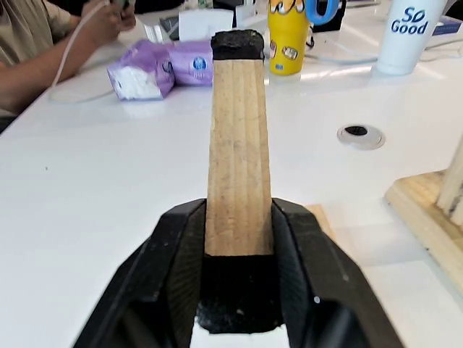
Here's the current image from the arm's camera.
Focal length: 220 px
> Estimate the purple packet at pixel (142,75)'s real width, not how big it looks in the image. (Unit: mm) Just the number.
118
